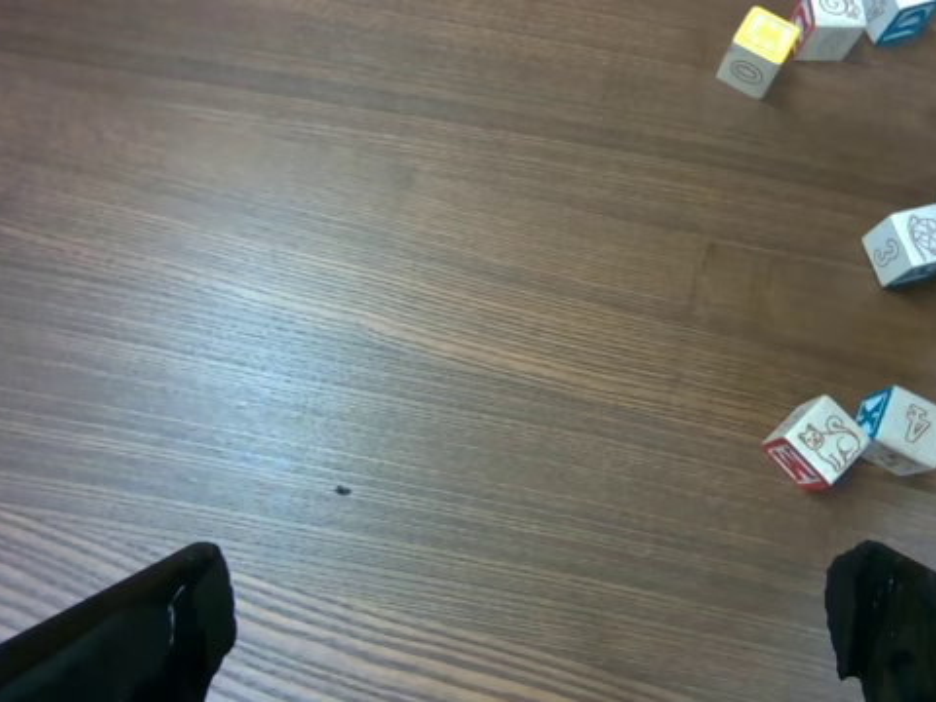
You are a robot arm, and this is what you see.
**Question:** For the cat cube at pixel (767,36) to reach the bird cube at pixel (816,445), which vertical direction in the image does it need to move?
**Answer:** down

**Question:** Would the gripper, opening to 20 mm, be wide enough for the bird cube at pixel (816,445)?
**Answer:** no

**Question:** which direction does the cat cube at pixel (767,36) have to move sideways to be centered in the pic?
**Answer:** left

